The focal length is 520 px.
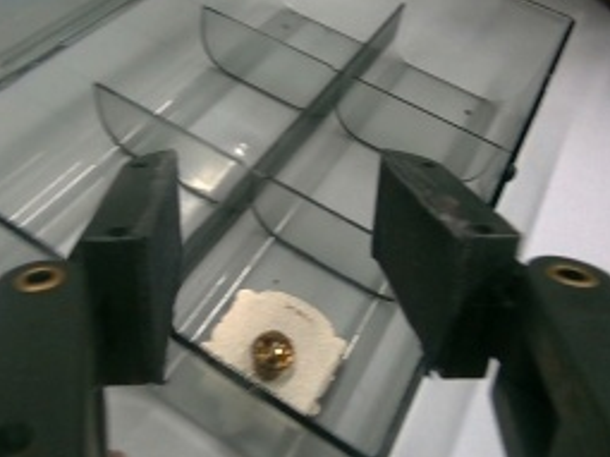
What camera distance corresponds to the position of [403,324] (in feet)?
0.524

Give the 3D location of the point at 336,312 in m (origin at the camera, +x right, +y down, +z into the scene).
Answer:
(0.009, 0.025, 0.156)

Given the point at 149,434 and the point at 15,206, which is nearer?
the point at 149,434

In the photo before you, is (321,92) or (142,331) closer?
(142,331)

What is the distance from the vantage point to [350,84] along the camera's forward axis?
0.664 ft

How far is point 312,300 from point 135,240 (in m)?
0.094

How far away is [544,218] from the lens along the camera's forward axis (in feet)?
0.654

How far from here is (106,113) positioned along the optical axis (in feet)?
0.552

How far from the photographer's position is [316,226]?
156 millimetres

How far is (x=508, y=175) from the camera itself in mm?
142

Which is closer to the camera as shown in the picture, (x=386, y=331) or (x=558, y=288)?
(x=558, y=288)

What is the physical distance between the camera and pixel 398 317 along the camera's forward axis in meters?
0.160

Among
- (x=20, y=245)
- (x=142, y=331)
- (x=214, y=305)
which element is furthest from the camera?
(x=214, y=305)

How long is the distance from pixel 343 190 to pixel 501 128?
0.258ft

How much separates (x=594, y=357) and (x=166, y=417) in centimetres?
10.3

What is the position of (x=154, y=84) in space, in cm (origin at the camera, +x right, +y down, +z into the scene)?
(-5.8, -5.5, 19.3)

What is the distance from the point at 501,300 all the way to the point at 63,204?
0.134 meters

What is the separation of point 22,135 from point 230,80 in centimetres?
9.1

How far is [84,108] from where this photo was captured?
163mm

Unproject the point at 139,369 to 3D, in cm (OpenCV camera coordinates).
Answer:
(-2.4, 2.0, 7.2)

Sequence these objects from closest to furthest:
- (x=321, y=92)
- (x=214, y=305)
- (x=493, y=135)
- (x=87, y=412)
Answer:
(x=87, y=412) < (x=214, y=305) < (x=321, y=92) < (x=493, y=135)

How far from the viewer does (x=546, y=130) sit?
0.233 m

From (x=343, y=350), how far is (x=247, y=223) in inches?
1.98
